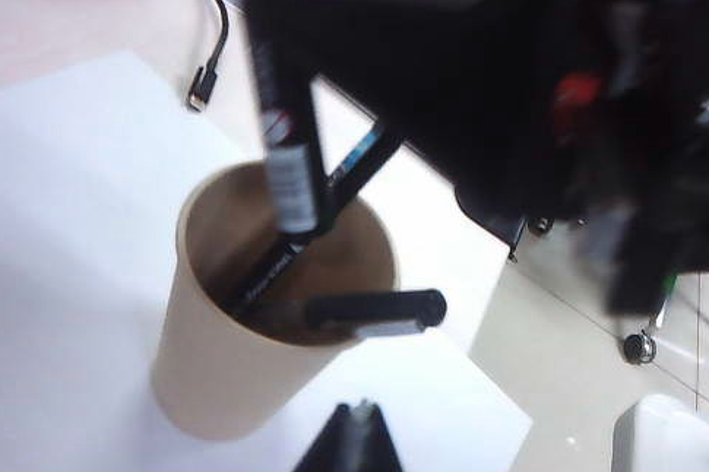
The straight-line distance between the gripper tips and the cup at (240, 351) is 112 mm.
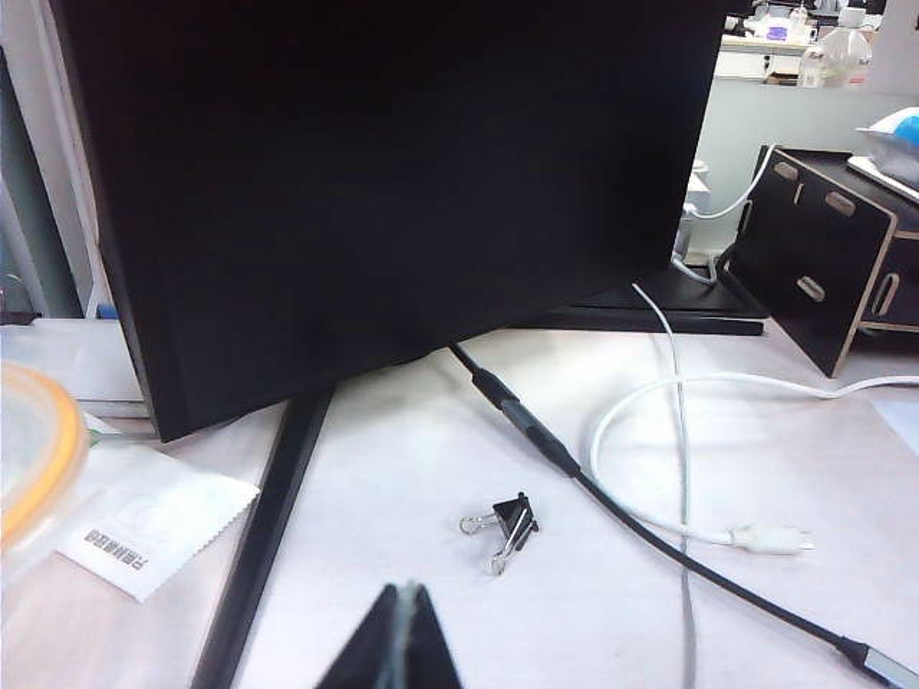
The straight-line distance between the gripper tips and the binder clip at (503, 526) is 216 mm.
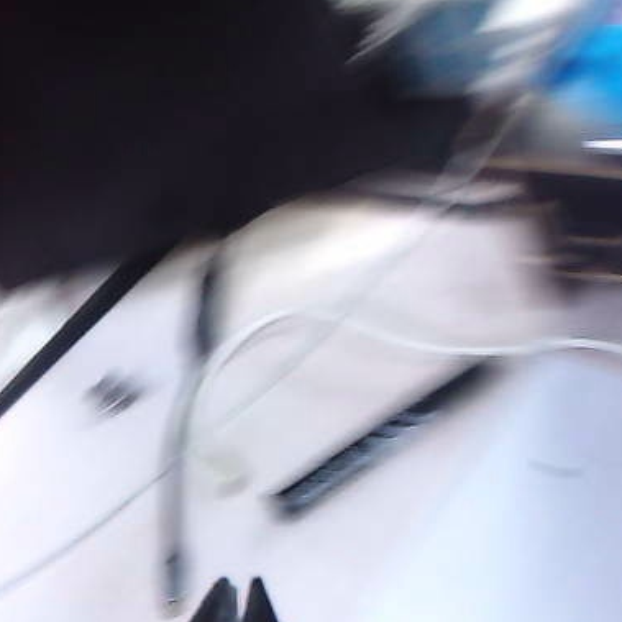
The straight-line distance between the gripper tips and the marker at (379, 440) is 309 mm.
